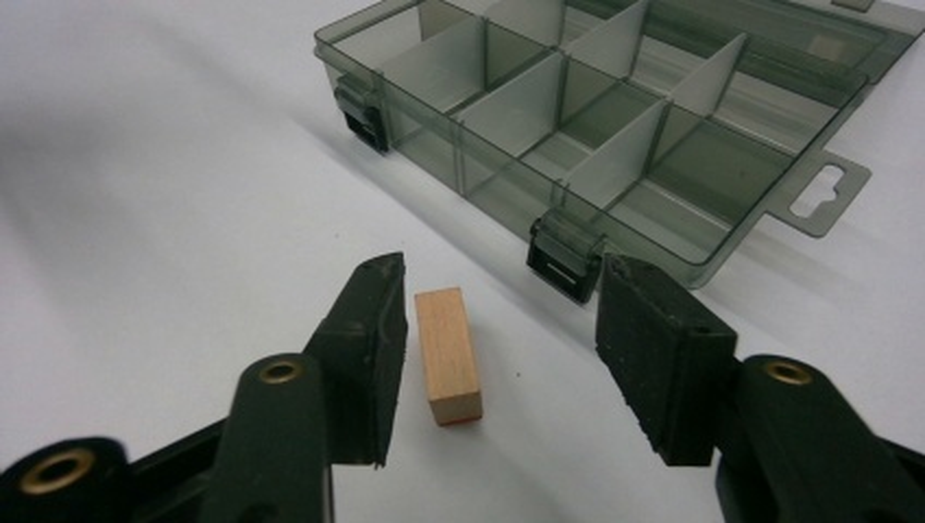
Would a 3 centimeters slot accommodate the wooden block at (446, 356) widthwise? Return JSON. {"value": true}
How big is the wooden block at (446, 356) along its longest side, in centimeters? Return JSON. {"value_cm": 3.9}
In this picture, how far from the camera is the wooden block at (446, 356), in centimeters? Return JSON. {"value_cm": 13.5}
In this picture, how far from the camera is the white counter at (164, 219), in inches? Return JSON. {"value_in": 8.1}
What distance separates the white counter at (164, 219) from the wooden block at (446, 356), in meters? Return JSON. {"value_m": 0.152}
